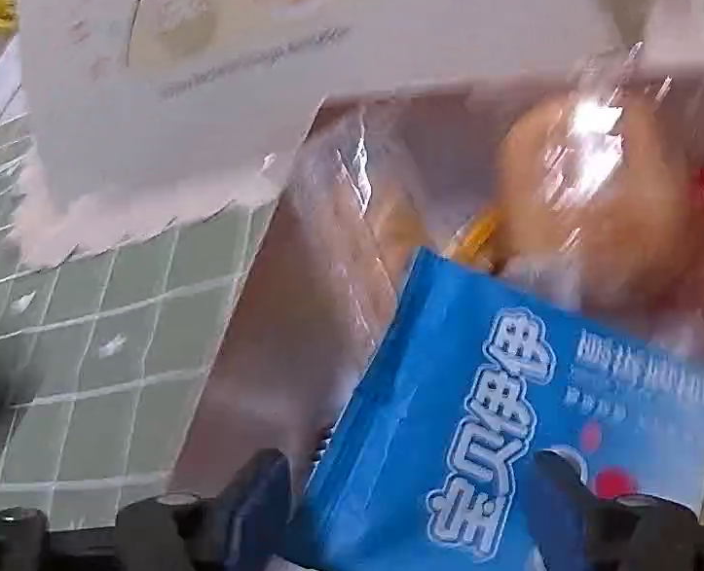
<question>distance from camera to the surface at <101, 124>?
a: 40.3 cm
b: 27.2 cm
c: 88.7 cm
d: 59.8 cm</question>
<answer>a</answer>
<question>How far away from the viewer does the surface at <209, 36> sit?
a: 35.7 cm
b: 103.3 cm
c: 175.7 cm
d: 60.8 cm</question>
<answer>a</answer>
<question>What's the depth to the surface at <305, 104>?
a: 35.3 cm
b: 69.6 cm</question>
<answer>a</answer>
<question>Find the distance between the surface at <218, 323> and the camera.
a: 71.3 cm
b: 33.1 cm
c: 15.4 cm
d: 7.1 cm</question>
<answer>b</answer>
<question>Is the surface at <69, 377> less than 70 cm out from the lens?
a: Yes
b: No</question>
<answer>a</answer>
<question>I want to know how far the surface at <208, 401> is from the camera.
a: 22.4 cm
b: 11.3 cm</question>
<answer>a</answer>
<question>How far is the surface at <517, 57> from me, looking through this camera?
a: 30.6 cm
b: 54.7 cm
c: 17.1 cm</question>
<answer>a</answer>
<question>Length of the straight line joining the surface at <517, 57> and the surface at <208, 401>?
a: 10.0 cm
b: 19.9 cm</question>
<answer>b</answer>
